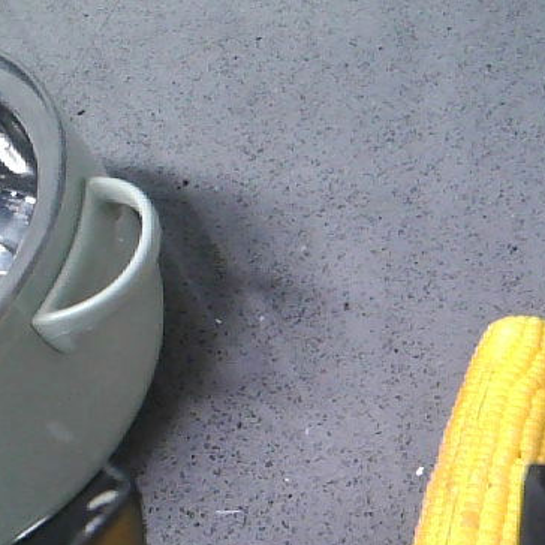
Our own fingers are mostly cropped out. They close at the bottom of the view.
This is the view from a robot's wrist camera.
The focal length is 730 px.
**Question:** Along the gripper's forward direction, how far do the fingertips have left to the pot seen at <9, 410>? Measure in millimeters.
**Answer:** Looks like 156 millimeters.

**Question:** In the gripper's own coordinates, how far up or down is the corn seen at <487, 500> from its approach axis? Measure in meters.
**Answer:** It's 0.097 meters down.

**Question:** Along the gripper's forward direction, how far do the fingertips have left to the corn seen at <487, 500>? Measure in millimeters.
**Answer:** Looks like 145 millimeters.

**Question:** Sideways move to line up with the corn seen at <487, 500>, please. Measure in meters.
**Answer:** 0.064 meters to the right or so.

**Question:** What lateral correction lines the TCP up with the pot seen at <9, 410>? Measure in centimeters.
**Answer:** About 12.1 centimeters to the left.

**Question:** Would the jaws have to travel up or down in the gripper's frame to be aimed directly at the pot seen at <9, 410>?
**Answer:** You'd move down.

